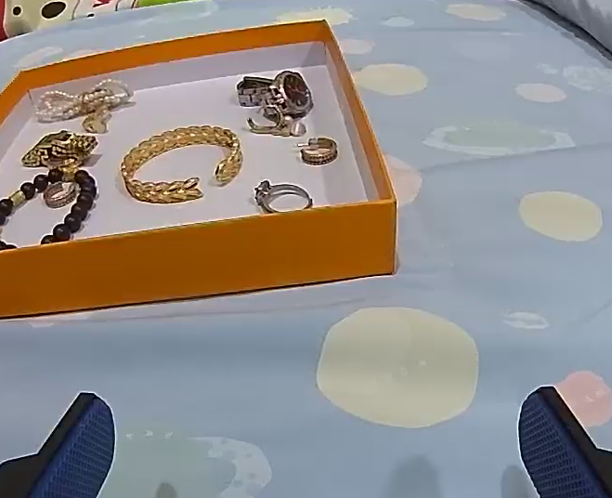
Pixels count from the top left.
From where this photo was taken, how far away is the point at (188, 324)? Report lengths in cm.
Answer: roughly 19.1 centimetres
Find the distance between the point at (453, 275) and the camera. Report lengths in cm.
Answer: roughly 19.9 centimetres
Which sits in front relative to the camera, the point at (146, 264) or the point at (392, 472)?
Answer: the point at (392, 472)
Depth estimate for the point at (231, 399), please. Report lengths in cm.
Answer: roughly 16.8 centimetres
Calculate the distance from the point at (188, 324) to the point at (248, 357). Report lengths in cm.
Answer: roughly 2.6 centimetres
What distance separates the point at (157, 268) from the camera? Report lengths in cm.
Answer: roughly 19.2 centimetres
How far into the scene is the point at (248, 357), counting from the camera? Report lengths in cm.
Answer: roughly 17.9 centimetres
